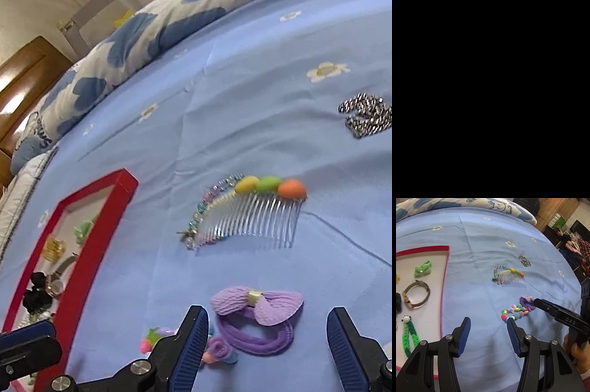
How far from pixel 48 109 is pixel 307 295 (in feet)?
3.781

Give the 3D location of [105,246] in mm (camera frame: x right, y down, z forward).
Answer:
(-101, 52, 299)

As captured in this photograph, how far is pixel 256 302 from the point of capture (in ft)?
0.447

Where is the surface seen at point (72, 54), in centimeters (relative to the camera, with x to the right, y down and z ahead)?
(-87.1, -95.4, 161.9)

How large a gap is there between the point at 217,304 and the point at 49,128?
1.068m

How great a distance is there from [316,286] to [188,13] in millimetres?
844

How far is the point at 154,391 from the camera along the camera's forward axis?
6.8 cm

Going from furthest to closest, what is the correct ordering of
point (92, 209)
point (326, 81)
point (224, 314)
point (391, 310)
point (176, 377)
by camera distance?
point (92, 209)
point (326, 81)
point (224, 314)
point (391, 310)
point (176, 377)

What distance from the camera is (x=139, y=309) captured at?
0.208 m

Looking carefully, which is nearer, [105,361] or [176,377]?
[176,377]

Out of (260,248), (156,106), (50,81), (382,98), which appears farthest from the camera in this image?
(50,81)

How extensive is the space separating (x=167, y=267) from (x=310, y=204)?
0.119 m

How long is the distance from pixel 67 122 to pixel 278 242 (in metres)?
1.011

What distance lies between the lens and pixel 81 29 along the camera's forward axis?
1.503 metres

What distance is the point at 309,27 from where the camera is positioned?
1.269 ft

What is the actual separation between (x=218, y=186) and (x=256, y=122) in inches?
3.29

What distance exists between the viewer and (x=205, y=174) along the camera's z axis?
10.65 inches

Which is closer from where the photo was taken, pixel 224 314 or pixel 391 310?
pixel 391 310

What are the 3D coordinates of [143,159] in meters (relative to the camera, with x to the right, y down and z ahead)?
(-0.071, -0.050, 0.382)

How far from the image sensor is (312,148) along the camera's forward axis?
211 millimetres

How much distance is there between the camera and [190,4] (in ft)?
2.350

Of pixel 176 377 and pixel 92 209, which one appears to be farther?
pixel 92 209

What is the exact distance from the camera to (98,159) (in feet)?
1.726
